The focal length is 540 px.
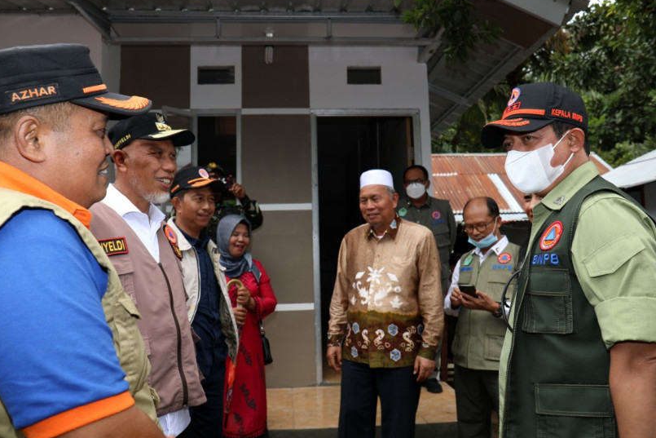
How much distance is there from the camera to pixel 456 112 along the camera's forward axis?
897 cm

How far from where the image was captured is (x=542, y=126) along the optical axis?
6.61 feet

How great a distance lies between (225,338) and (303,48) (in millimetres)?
4041

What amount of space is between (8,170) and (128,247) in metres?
1.13

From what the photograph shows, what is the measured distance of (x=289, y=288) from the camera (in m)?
6.03

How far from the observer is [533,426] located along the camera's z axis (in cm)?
182

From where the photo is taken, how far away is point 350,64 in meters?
6.35

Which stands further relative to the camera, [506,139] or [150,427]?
[506,139]

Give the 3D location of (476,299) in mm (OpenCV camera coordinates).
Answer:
(968, 527, 3512)

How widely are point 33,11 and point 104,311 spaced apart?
223 inches

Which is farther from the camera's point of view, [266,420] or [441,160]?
[441,160]

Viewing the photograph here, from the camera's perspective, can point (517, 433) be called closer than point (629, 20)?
Yes

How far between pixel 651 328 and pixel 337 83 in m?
5.21

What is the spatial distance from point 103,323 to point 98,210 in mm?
1367

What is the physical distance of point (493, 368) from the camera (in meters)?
3.63

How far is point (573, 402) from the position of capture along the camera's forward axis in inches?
68.3

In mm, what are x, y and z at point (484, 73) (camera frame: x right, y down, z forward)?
(2079, -1928, 7153)

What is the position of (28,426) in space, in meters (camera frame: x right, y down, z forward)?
(-0.49, 0.34, 0.88)

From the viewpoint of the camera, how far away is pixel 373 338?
3.67 m

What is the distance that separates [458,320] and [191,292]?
6.61 ft

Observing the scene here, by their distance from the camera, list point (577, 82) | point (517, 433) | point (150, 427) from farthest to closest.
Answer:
1. point (577, 82)
2. point (517, 433)
3. point (150, 427)

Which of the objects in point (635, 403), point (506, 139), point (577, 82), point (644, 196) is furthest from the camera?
point (577, 82)

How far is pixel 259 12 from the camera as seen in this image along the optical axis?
5667 millimetres
